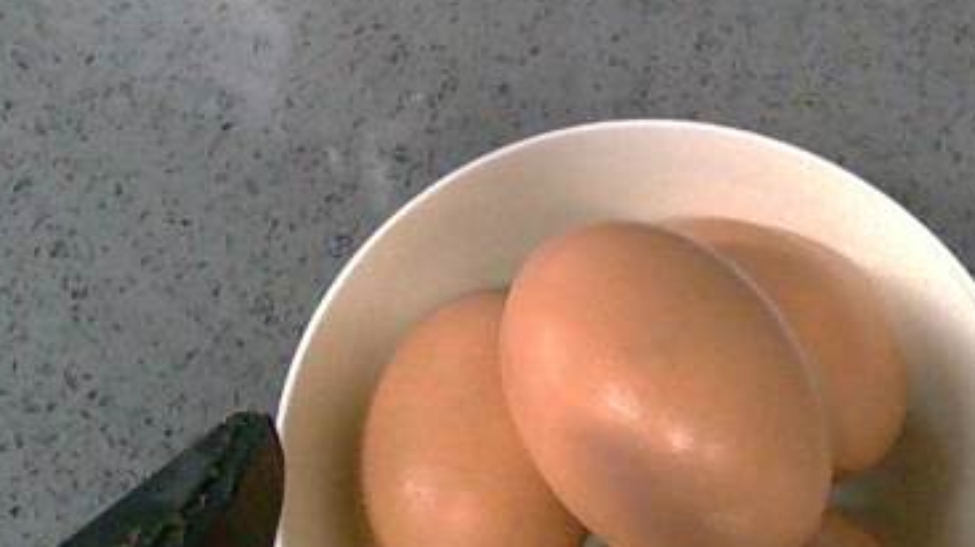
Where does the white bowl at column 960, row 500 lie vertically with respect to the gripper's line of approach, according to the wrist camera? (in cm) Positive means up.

-5.5

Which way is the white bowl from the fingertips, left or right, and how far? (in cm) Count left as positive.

-4.8

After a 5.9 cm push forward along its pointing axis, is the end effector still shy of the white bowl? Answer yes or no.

no

